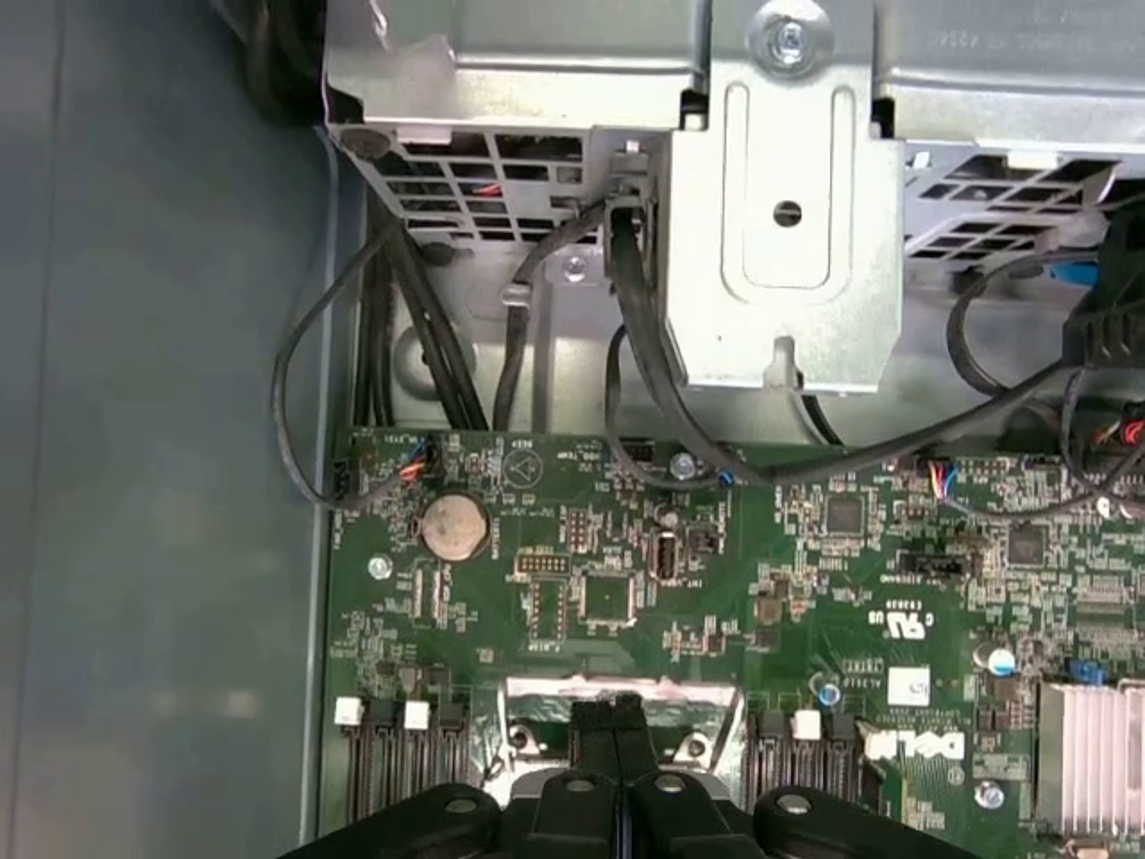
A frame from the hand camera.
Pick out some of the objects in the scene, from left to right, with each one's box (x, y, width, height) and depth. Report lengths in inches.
- black cable: [272, 231, 131, 281], 8.4 in
- green circuit board: [320, 430, 825, 429], 8.8 in
- black cable: [370, 202, 118, 229], 9.4 in
- black cable: [492, 306, 38, 125], 9.5 in
- black cable: [512, 200, 94, 86], 7.7 in
- black cable: [605, 326, 114, 164], 9.0 in
- black cable: [610, 209, 451, 276], 6.0 in
- silver metal bracket: [658, 0, 245, 392], 5.8 in
- black memory slot: [760, 712, 33, 84], 8.1 in
- black cable: [802, 395, 42, 52], 8.9 in
- black memory slot: [825, 714, 34, 88], 8.5 in
- black cable: [946, 252, 149, 143], 8.3 in
- silver heat sink: [1036, 684, 109, 152], 8.3 in

